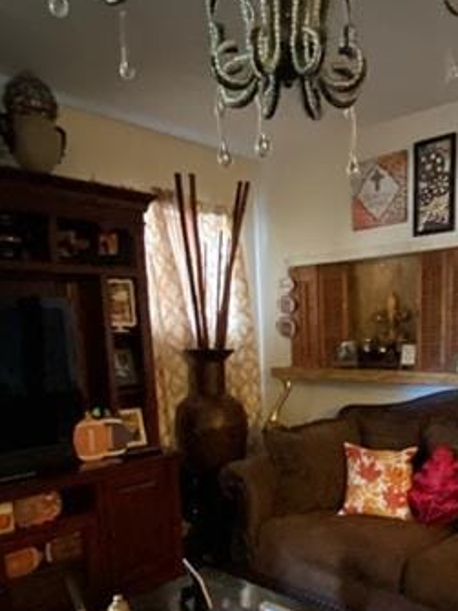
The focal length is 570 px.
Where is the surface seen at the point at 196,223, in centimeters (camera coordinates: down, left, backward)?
(-39, 14, -326)

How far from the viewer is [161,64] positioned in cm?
254

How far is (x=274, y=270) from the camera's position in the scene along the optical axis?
3.53 m

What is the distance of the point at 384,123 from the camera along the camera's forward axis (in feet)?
9.99

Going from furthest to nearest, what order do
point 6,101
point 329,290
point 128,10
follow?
1. point 329,290
2. point 6,101
3. point 128,10

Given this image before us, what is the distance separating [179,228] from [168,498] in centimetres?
143

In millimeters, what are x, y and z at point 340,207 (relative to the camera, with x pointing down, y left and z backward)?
(-496, -621, -3201)

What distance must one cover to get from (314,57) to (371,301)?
2.12 metres

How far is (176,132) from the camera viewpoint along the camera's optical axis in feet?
10.9

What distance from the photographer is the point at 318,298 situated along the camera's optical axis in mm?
3240

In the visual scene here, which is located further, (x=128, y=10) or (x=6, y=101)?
(x=6, y=101)

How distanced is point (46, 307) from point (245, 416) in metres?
1.17

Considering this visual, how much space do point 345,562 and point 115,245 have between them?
70.9 inches

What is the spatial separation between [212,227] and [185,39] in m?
1.23

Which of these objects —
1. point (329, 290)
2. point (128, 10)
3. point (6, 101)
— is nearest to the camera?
point (128, 10)

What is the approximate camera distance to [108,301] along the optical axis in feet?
9.00

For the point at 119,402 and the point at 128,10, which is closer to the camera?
the point at 128,10

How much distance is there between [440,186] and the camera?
2789mm

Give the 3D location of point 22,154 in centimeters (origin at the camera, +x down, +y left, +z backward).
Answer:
(-54, 78, -258)

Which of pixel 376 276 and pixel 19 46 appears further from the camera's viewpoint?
pixel 376 276

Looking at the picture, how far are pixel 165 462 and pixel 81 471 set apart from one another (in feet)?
1.31

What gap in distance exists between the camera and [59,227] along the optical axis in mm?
2749

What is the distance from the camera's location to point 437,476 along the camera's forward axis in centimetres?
221
